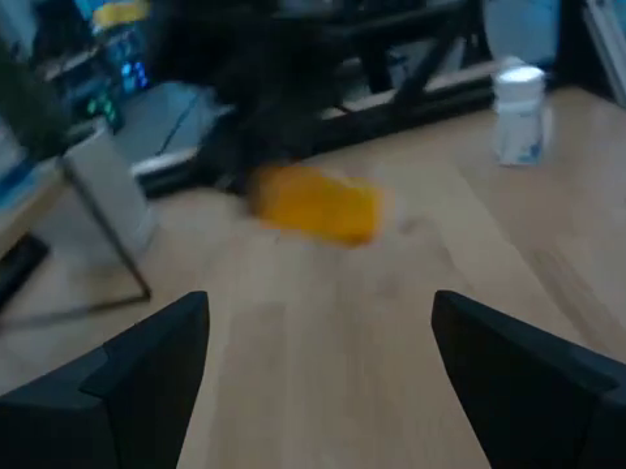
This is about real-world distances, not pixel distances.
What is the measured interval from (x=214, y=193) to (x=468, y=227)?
334 mm

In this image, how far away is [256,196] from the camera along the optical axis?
0.223m

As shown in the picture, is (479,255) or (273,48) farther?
(479,255)

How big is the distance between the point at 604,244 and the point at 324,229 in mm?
222

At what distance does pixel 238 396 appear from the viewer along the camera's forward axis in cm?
28.4

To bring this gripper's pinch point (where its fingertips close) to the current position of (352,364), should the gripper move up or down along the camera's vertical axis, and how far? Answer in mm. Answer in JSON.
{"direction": "down", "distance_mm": 66}

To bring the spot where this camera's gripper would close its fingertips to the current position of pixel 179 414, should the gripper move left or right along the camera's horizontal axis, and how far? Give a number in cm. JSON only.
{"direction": "left", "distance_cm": 3.0}

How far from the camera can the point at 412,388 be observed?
25.8cm

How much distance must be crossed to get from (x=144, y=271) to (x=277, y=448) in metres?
0.277

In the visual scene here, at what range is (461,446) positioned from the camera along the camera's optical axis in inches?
8.78

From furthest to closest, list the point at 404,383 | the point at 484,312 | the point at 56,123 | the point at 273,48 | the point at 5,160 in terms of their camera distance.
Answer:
the point at 56,123 > the point at 5,160 > the point at 404,383 > the point at 273,48 > the point at 484,312

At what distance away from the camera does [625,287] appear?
0.920 ft

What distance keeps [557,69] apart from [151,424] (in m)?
0.626

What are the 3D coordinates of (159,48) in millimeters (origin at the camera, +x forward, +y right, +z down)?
(243, -90, -110)

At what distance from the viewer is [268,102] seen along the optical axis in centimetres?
21.9

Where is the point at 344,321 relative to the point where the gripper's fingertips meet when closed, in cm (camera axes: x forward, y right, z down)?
(20.8, 2.1, 4.5)

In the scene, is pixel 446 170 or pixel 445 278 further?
pixel 446 170

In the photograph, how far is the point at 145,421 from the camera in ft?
0.226

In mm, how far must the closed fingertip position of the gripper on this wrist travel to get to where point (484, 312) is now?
38

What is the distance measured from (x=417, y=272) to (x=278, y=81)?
0.622ft

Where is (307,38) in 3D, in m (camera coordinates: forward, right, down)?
(0.229, -0.003, -0.106)

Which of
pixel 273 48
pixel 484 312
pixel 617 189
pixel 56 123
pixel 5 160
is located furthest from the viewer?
pixel 56 123

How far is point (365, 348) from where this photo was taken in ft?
0.957

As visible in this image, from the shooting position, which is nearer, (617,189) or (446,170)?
(617,189)

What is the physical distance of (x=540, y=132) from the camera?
1.351 ft

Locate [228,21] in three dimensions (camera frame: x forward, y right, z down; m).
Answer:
(0.241, -0.049, -0.123)

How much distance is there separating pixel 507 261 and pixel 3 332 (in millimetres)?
493
